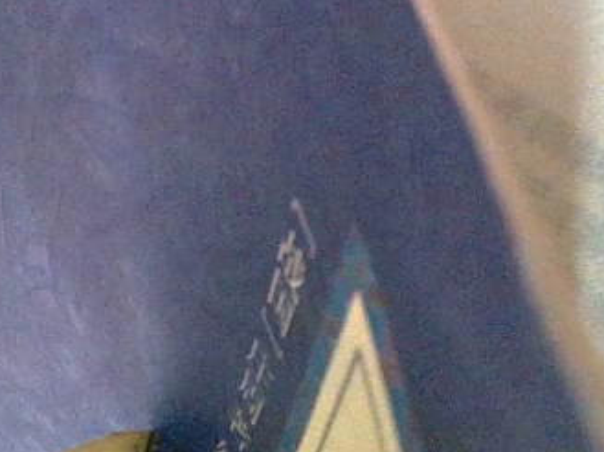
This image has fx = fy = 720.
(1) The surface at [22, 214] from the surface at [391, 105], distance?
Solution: 6.5 cm.
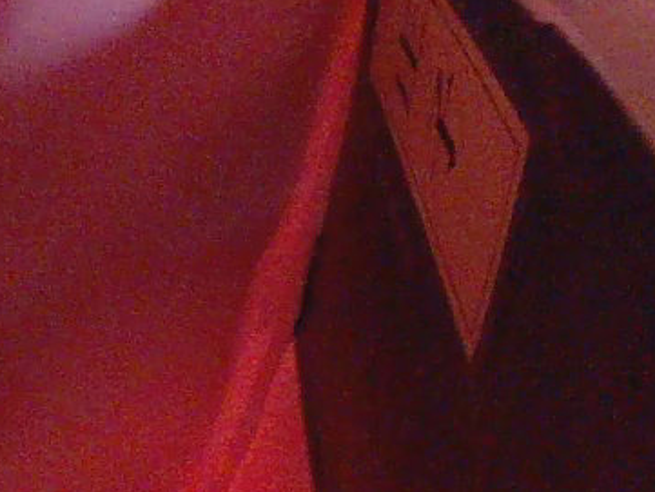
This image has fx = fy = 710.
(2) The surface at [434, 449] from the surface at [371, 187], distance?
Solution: 4.9 cm.
